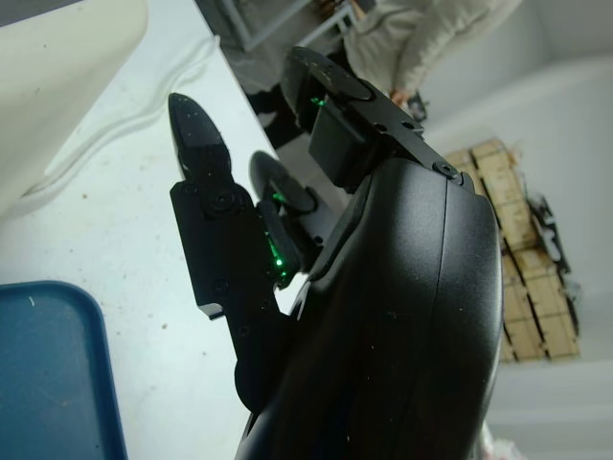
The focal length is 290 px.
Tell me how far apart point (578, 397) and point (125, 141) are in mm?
3966

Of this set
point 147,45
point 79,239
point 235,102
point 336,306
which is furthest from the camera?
point 235,102

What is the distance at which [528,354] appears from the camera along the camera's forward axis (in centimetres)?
284.3

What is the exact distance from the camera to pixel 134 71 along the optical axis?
1.042 feet

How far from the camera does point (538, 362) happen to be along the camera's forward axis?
111.82 inches

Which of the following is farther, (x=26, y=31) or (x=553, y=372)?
(x=553, y=372)

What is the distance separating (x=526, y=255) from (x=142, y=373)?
3319mm

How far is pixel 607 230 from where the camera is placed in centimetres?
255.1

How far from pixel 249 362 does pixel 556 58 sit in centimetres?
386.3

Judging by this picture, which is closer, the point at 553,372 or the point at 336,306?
the point at 336,306

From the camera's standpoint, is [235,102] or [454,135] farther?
[454,135]

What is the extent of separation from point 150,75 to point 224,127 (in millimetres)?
111

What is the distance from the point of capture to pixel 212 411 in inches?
10.43

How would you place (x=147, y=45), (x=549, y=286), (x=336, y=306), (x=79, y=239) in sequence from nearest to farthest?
(x=336, y=306) → (x=79, y=239) → (x=147, y=45) → (x=549, y=286)

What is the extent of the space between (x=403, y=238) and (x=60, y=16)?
12.4 centimetres

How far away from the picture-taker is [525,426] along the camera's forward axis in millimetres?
2734

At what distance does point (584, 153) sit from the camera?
2514 millimetres

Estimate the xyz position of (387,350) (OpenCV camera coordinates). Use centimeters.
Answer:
(1.7, 2.4, 5.5)

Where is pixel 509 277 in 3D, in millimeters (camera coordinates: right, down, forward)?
(2021, 489, 2760)

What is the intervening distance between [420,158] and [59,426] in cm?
25.2

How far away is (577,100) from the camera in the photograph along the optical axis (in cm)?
247.9

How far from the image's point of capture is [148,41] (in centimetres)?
34.9

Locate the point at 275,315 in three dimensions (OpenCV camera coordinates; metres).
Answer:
(-0.006, 0.022, 0.071)
